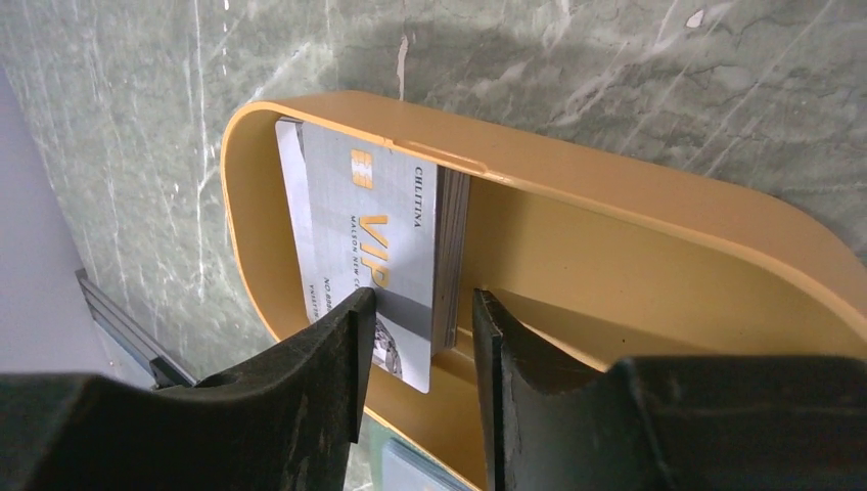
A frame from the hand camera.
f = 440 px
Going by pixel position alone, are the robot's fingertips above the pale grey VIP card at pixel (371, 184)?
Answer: Nope
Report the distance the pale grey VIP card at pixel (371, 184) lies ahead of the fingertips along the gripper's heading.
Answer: About 14 mm
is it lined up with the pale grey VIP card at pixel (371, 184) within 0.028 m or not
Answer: Nope
